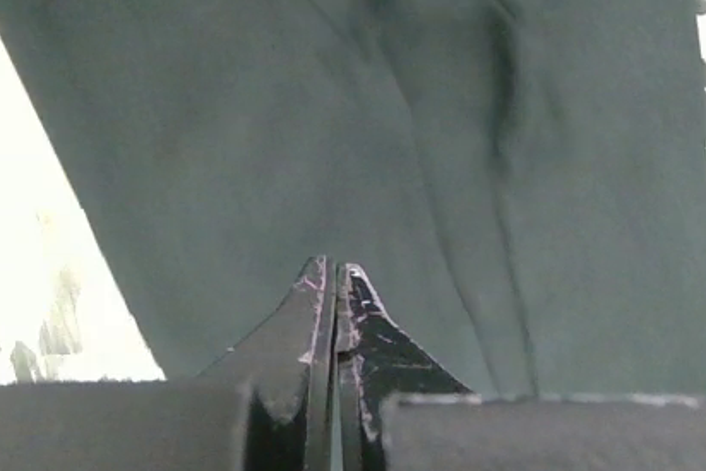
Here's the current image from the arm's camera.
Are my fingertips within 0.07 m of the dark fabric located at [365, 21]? no
